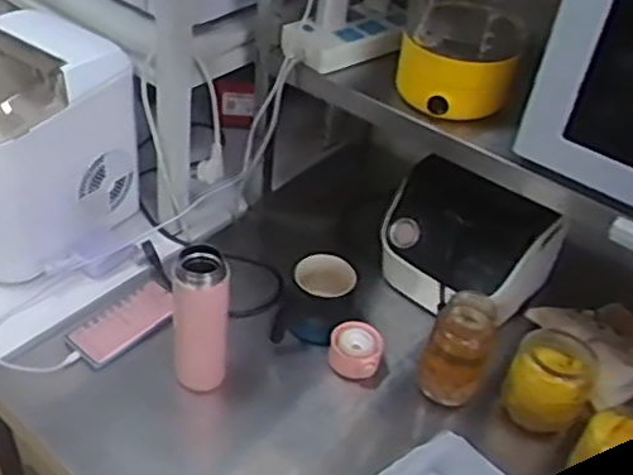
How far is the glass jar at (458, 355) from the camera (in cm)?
89.0
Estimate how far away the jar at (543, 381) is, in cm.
87.9
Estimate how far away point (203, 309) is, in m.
0.868
